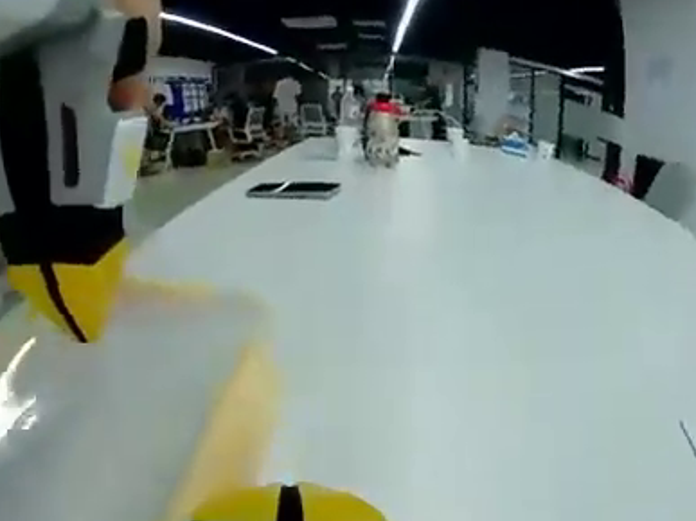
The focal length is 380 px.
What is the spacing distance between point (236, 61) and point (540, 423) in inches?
269.48

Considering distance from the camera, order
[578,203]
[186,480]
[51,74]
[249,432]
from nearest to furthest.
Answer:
[51,74] → [186,480] → [249,432] → [578,203]

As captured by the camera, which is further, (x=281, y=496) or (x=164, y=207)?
(x=164, y=207)

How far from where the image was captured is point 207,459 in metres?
0.162

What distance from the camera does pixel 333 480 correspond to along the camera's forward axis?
157mm

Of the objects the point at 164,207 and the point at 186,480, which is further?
the point at 164,207

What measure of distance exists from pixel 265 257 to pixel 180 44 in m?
6.323

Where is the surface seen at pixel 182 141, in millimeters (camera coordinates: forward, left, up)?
(5032, 2335, 1843)

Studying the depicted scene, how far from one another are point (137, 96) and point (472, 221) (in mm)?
490

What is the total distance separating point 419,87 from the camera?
578.1 cm

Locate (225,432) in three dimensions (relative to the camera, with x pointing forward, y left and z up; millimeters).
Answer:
(180, 64, -91)

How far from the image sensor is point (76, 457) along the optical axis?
0.148 meters

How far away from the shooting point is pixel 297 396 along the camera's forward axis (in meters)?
0.210

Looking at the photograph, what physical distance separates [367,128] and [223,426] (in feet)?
2.746

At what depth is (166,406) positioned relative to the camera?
19.4 cm

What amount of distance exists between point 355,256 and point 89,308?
302mm

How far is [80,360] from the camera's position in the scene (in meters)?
0.226

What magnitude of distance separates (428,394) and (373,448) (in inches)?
2.13

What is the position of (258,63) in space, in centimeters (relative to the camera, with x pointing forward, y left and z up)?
(579.5, 138.1, 344.6)

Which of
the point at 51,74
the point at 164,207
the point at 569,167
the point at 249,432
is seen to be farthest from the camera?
the point at 164,207

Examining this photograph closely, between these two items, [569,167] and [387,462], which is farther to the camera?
[569,167]

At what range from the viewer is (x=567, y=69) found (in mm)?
4836

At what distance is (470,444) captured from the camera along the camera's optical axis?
178 mm
